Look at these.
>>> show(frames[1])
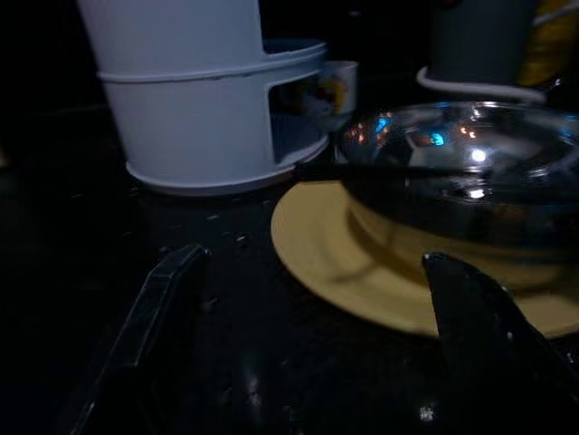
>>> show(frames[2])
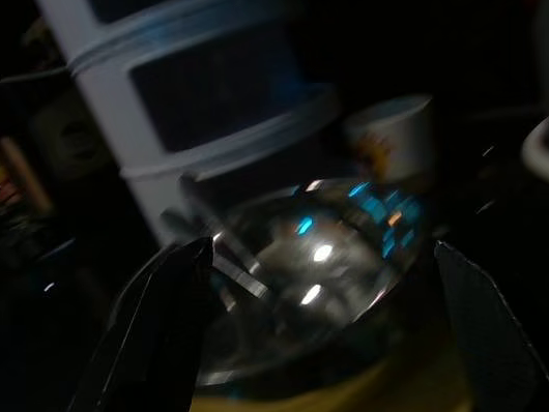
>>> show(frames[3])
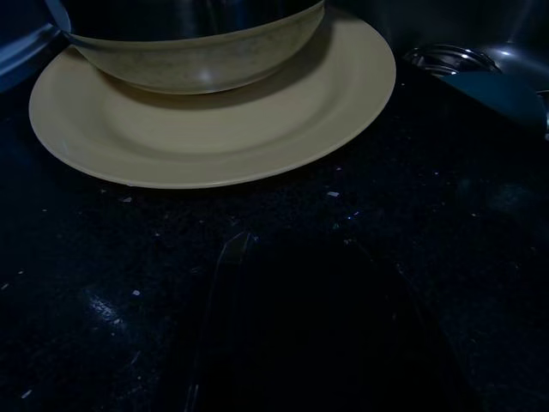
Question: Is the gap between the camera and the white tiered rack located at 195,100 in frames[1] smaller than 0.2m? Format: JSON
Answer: {"answer": false}

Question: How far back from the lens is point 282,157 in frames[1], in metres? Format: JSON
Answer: {"answer_m": 0.360}

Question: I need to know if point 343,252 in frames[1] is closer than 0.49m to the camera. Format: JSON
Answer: {"answer": true}

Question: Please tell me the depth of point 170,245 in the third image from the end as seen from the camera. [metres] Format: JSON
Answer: {"answer_m": 0.275}

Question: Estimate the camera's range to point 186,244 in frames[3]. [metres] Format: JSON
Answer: {"answer_m": 0.146}

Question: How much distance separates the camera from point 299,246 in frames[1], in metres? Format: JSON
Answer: {"answer_m": 0.244}

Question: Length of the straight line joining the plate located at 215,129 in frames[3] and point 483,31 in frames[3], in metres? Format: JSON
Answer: {"answer_m": 0.520}

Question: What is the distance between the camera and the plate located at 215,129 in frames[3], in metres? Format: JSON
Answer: {"answer_m": 0.193}

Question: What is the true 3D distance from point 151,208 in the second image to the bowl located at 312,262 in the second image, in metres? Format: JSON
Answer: {"answer_m": 0.218}

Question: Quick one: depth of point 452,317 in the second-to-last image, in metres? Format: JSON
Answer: {"answer_m": 0.096}

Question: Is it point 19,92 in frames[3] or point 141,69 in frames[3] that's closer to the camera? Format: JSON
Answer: {"answer": "point 141,69 in frames[3]"}

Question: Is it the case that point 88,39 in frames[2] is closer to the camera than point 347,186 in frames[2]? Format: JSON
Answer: {"answer": false}

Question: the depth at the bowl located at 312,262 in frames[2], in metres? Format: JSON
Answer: {"answer_m": 0.231}

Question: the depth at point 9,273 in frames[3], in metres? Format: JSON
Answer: {"answer_m": 0.141}

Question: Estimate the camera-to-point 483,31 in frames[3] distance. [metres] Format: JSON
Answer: {"answer_m": 0.523}

